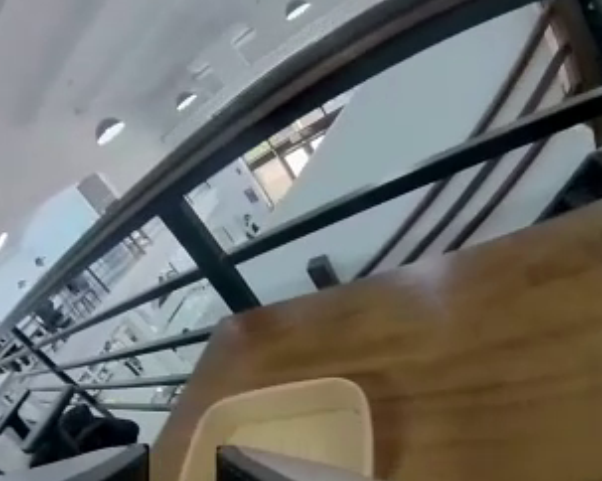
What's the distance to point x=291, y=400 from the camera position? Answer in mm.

260 mm

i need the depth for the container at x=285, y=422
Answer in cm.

26.2 cm

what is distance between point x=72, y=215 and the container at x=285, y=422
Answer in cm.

571.6 cm

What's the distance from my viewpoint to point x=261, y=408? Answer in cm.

26.5 cm

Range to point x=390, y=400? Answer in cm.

25.0 cm

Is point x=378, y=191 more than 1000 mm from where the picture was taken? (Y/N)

N

